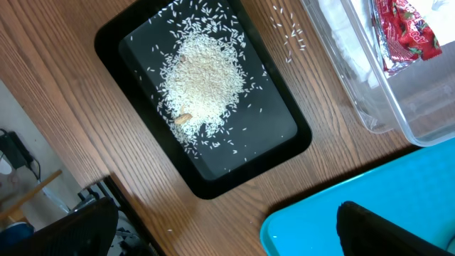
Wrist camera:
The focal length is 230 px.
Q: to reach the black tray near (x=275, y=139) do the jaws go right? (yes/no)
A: Yes.
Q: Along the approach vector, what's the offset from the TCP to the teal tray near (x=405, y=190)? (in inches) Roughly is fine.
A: 8 in in the pointing direction.
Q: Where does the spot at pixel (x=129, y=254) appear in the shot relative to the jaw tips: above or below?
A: In the shot, the spot at pixel (x=129, y=254) is below the jaw tips.
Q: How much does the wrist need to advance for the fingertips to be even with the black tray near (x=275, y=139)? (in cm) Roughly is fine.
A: 23 cm along the approach axis.
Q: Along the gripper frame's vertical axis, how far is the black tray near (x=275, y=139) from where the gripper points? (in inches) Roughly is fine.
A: The gripper should go 4 in down.
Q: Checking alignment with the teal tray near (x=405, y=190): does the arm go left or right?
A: Right!
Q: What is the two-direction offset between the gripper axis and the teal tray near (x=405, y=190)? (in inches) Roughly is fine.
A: It's 11 in right and 7 in down in the gripper's frame.
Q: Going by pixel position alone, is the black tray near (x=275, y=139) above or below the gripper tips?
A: In the image, the black tray near (x=275, y=139) is above the gripper tips.
